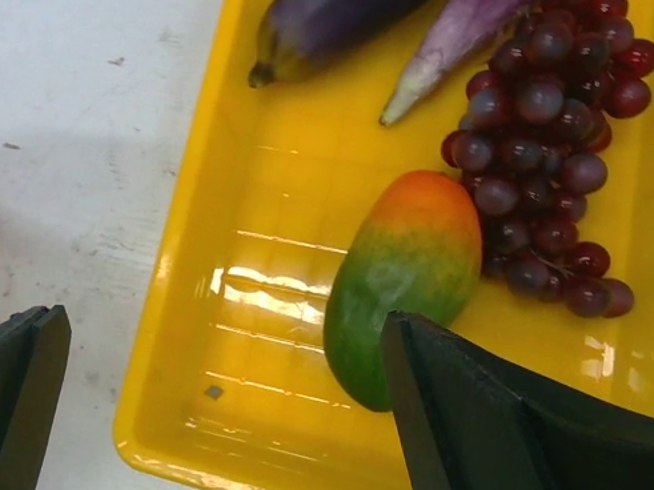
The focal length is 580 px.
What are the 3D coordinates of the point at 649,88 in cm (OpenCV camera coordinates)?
(15.6, -7.7, 31.0)

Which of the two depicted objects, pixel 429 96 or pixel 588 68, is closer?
pixel 588 68

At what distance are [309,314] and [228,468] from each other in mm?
99

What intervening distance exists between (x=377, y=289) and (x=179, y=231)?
10.0 centimetres

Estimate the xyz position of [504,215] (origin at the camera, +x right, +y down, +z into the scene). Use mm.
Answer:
(84, -14, 297)

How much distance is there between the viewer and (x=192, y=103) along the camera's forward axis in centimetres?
36.3

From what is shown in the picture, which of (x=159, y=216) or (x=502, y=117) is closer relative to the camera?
(x=502, y=117)

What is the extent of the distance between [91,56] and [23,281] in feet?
0.521

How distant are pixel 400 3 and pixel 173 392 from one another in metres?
0.244

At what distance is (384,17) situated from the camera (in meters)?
0.328

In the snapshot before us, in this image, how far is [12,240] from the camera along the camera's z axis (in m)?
0.347

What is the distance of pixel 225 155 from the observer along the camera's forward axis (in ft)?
1.038

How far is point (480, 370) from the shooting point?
0.338 ft

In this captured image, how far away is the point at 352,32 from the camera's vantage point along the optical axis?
324 mm

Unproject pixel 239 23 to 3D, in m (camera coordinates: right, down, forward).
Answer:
(-0.048, -0.119, 0.308)

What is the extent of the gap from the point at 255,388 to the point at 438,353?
0.223 metres

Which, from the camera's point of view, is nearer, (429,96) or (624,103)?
(624,103)

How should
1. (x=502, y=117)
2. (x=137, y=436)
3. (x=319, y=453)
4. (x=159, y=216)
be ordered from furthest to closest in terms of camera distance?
(x=159, y=216) > (x=319, y=453) > (x=502, y=117) > (x=137, y=436)

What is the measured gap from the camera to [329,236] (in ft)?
1.111

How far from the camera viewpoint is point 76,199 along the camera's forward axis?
0.351 metres

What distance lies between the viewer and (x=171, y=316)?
28.2 centimetres

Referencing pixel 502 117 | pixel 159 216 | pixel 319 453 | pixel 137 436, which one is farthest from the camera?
pixel 159 216

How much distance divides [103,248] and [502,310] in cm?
23.4
